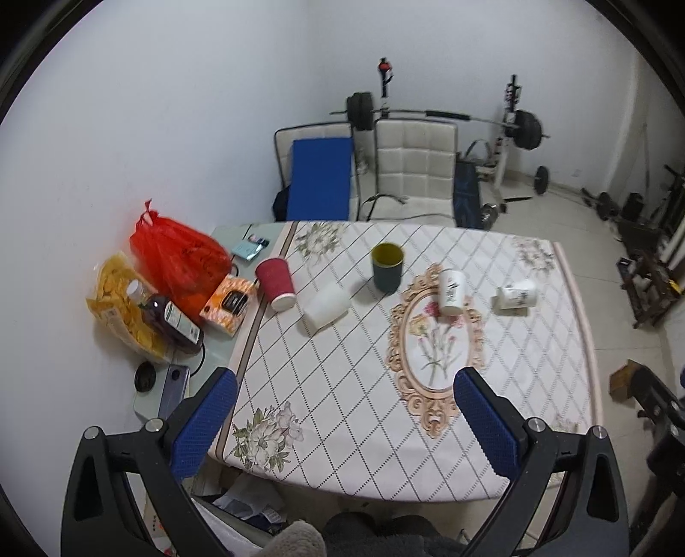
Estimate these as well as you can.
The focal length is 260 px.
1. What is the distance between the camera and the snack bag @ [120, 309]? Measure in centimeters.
39.4
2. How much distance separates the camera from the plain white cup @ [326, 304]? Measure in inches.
21.5
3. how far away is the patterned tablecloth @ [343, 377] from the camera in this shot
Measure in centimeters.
50.5
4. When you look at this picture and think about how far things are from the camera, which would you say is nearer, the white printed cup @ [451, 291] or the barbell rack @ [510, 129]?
white printed cup
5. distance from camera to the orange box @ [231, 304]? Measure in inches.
22.8
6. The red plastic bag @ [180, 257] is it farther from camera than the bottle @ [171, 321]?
Yes.
